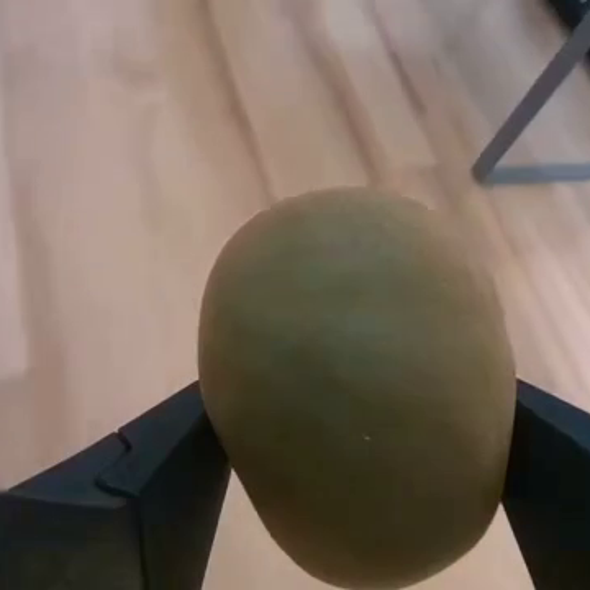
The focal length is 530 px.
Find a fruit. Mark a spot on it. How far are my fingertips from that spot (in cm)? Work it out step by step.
Where the fingertips would meet: at (369, 388), depth ≈ 10.9 cm
Fruit: at (358, 379), depth ≈ 6.4 cm
Ahead = object depth - fingertip depth = 6.4 - 10.9 = -4.5 cm
Right of the fingertips ≈ -0.6 cm
Down from the fingertips ≈ -0.9 cm
Distance = √(ahead² + right² + down²) = √((-4.5)² + (-0.6)² + (-0.9)²) = 4.6 cm
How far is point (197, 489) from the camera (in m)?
0.08
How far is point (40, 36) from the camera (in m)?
0.32
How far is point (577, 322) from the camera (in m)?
0.35
